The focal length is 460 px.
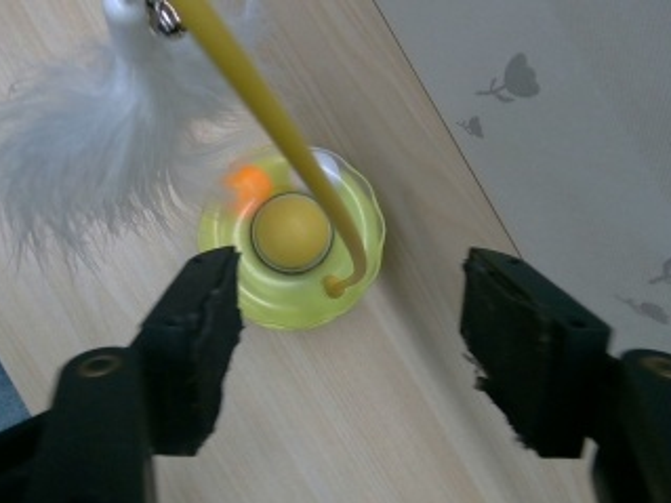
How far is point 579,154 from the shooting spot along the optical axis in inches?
7.29

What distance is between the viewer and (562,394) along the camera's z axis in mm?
73

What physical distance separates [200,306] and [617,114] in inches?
6.11

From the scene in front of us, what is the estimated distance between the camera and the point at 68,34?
0.249m

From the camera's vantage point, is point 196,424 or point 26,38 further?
point 26,38

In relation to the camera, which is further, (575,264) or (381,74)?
(381,74)

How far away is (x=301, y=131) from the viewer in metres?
0.262

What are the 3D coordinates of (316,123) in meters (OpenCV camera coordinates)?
(-0.011, -0.074, 0.263)

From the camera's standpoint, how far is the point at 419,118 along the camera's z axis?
27.0cm

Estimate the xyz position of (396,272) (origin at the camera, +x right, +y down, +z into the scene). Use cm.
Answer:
(3.4, 1.2, 26.4)

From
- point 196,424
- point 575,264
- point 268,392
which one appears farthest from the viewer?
point 268,392

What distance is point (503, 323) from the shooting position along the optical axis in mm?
86

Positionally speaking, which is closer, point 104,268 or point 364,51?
point 104,268

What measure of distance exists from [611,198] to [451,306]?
10.7 centimetres

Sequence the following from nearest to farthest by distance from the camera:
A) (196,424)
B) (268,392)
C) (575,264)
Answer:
(196,424)
(575,264)
(268,392)

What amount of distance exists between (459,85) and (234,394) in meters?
0.201

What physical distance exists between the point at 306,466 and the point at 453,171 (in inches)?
7.37

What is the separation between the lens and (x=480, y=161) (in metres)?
0.252

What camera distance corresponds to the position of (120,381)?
62mm

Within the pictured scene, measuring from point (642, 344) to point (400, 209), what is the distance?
0.133 meters

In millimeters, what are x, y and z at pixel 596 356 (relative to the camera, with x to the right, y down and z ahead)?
(39, 16, 71)

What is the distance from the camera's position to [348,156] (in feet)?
0.867

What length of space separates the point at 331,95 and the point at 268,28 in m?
0.054
